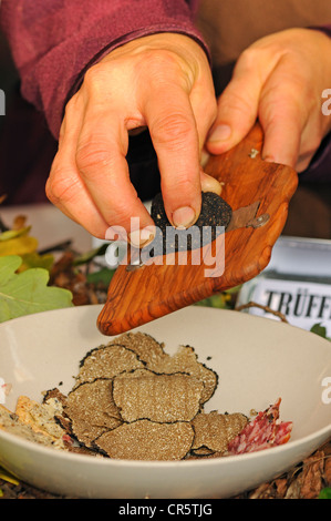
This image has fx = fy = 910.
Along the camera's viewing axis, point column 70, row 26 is 0.712 m out.
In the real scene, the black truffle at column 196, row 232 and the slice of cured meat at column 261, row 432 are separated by 0.118 m, point to point.
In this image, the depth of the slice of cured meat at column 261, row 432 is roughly 0.493 m.
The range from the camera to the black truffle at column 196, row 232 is 0.522 m.
